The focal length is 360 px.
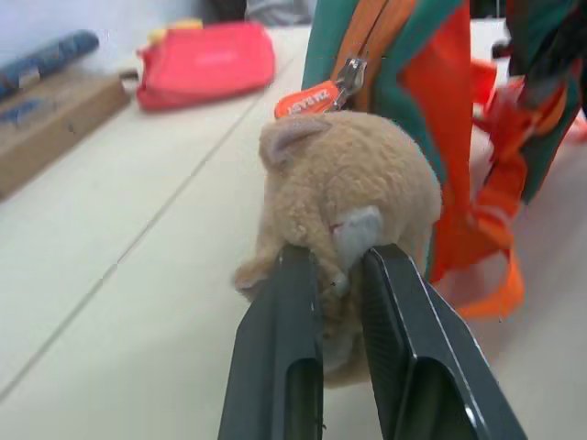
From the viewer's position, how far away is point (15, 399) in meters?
0.239

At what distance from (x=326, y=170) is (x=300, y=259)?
2.5cm

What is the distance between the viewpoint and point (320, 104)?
0.130 meters

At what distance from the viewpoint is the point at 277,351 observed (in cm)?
5.8

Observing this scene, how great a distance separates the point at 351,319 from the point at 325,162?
0.040 m

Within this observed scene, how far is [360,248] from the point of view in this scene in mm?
84

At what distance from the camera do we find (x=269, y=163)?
0.099 m

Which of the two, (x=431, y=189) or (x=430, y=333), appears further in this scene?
(x=431, y=189)

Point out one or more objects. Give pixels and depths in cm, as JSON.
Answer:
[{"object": "plush ball", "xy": [354, 192], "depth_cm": 8.5}]

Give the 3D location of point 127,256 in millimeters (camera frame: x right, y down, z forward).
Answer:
(-151, 31, 327)

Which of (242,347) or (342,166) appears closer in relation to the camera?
(242,347)

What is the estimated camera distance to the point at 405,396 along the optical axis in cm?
6.1

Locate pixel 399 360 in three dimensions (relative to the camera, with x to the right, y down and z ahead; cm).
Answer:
(1.8, 2.4, 6.1)

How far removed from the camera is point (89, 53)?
1.963ft

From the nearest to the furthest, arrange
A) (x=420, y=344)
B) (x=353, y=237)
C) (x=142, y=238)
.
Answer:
(x=420, y=344) → (x=353, y=237) → (x=142, y=238)

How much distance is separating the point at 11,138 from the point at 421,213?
527 mm

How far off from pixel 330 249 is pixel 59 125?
53.2 cm

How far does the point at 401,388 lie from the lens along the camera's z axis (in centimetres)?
6.1
